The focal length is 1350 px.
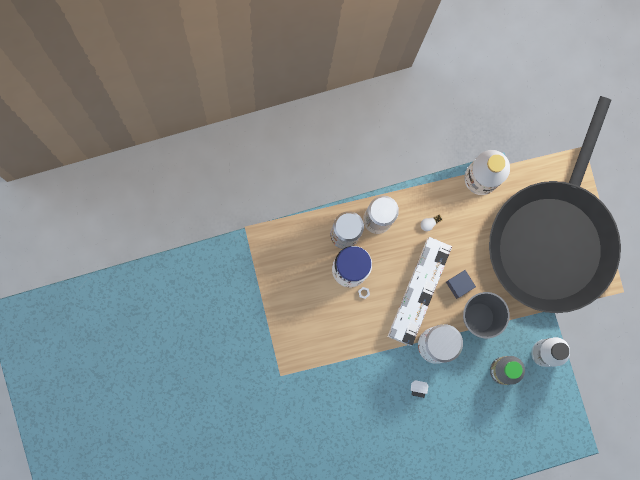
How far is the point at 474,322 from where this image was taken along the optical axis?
2462 millimetres

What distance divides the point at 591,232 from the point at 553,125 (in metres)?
0.84

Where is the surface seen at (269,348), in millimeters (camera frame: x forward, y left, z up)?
(2447, 91, -196)

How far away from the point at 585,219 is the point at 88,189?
1275 millimetres

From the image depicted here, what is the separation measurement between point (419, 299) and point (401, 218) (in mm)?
158

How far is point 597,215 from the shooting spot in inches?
97.37

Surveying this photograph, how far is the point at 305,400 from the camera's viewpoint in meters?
2.44

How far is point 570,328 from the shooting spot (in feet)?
10.60

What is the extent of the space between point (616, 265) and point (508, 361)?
27.3 cm

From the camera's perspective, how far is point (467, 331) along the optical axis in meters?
2.46

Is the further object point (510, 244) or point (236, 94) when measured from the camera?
point (236, 94)

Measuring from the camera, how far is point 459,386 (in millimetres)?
2453

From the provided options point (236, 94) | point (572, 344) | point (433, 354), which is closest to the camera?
point (433, 354)

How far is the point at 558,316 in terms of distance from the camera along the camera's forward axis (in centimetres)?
323.3

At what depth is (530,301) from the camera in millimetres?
2445

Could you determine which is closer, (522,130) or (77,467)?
(77,467)

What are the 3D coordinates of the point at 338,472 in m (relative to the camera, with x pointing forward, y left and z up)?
(2.428, -0.033, -0.417)

